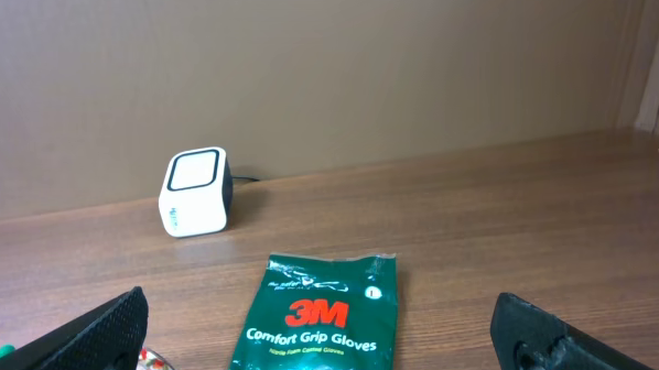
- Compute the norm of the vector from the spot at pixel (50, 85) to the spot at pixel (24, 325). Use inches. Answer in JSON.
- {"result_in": 14.6}
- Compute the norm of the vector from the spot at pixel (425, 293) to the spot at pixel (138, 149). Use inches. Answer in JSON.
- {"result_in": 20.5}
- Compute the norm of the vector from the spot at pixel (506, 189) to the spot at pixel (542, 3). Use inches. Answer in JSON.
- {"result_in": 11.5}
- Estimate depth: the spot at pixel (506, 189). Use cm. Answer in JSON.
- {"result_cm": 49.9}
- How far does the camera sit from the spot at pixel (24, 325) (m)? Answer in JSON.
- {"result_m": 0.380}
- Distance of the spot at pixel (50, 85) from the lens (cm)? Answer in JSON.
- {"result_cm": 54.8}
